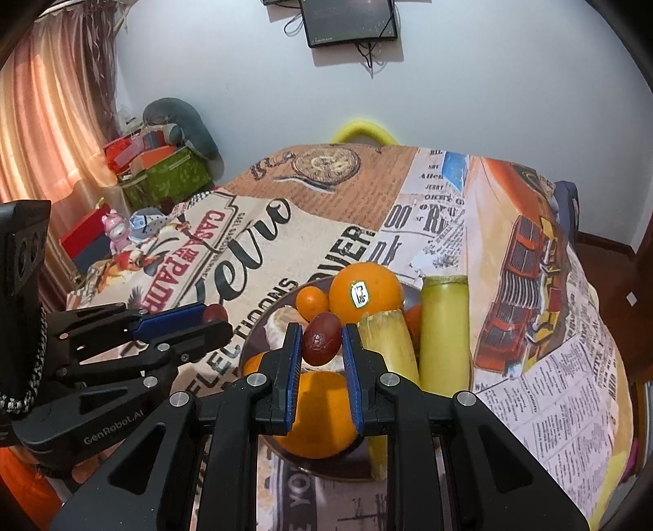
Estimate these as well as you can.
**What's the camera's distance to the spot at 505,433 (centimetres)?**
The depth is 4.5 cm.

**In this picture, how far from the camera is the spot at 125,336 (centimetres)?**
About 12.4 cm from the camera.

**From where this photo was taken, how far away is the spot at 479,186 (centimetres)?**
Estimated at 33.4 cm.

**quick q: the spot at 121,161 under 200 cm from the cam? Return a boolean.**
true

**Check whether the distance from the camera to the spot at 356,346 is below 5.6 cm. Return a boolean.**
false

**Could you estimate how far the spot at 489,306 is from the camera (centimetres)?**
That's 21.1 cm.

